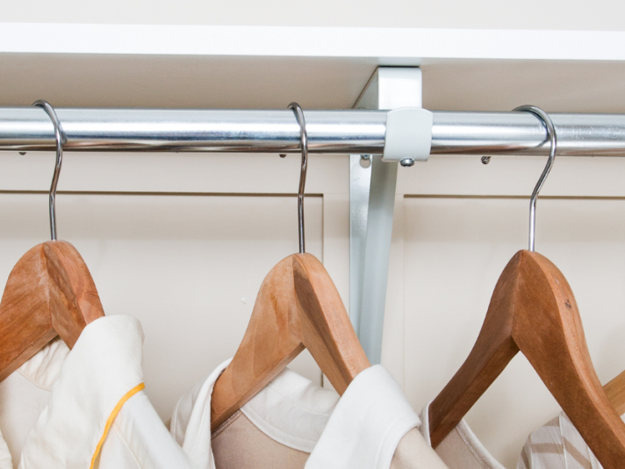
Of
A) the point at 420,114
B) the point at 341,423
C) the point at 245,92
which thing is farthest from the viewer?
the point at 245,92

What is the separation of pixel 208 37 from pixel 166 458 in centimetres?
26

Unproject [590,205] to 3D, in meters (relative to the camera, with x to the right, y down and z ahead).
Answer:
(0.32, -0.03, 0.67)

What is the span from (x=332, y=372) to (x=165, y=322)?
0.31m

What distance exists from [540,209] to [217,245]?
37 centimetres

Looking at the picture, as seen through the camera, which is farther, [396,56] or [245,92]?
[245,92]

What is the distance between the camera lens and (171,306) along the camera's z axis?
607 millimetres

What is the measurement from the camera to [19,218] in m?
0.59

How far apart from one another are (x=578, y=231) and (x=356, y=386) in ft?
1.55

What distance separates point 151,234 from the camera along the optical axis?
604 mm

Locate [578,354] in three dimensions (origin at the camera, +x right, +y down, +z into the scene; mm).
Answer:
(162, 74, 349)

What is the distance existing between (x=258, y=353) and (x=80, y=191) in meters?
0.30

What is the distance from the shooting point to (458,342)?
65 centimetres

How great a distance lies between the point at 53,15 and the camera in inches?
27.4

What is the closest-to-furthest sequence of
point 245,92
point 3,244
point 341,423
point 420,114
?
point 341,423, point 420,114, point 245,92, point 3,244

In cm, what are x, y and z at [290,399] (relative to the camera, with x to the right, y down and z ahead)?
(-2, 13, 44)

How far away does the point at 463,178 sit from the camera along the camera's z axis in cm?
64

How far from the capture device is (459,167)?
0.64 metres

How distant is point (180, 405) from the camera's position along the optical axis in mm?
468

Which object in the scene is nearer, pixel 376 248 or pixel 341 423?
pixel 341 423

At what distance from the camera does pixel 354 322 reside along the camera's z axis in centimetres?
56

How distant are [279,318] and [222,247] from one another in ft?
0.77

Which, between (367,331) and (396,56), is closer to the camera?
(396,56)
